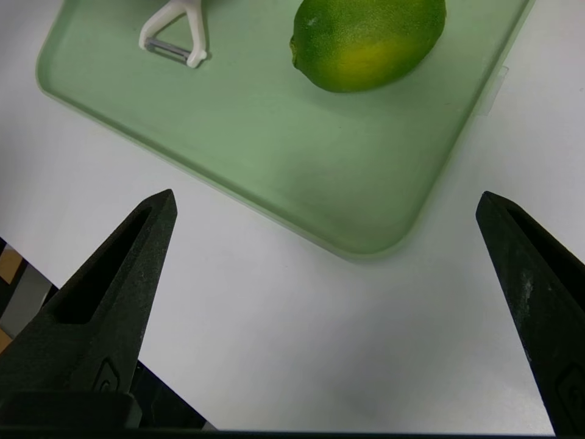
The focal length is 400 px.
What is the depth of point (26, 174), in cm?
37.3
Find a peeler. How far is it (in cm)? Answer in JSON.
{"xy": [191, 57], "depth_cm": 30.8}
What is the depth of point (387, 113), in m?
0.248
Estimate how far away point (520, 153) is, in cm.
21.8
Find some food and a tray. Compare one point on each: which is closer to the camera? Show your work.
Food: at (362, 40), depth: about 20.1 cm
Tray: at (326, 157), depth: about 25.9 cm
Depths: 20.1 < 25.9
Closer to the camera: food
